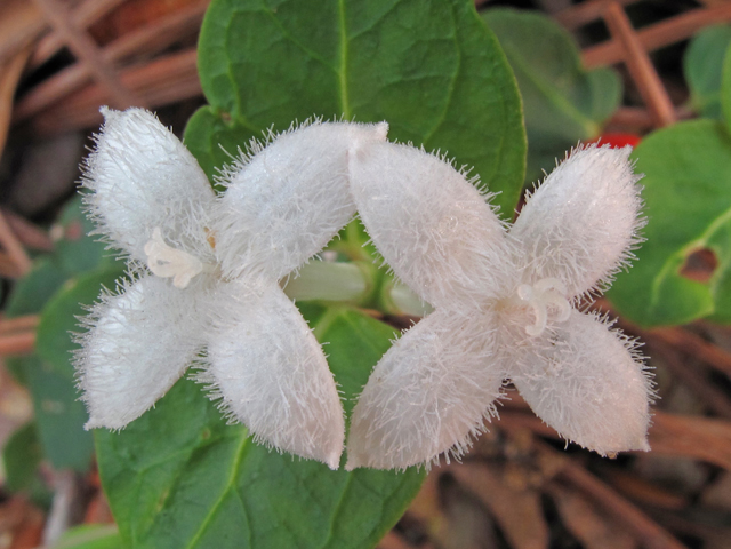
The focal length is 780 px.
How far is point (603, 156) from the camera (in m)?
0.03
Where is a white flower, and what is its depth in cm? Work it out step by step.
Pixel: (217, 277)
Endpoints: (149, 112), (231, 418)
Span in pixels = sqrt((231 - 149)^2 + (418 - 112)^2) = 317 px
Actual span ≈ 1.0 cm
Distance from the camera = focal length * actual span / span in pixels = 780 * 1.0 / 317 = 2.5 cm
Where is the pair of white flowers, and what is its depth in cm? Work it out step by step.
Pixel: (415, 237)
Endpoints: (99, 232), (629, 342)
Span in pixels = sqrt((629 - 99)^2 + (342 - 232)^2) = 541 px
Actual span ≈ 1.7 cm
Distance from the camera = focal length * actual span / span in pixels = 780 * 1.7 / 541 = 2.5 cm
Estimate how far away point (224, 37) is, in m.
0.03
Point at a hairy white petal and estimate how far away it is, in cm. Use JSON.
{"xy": [274, 373], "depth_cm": 2.3}
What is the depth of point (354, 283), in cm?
3.1
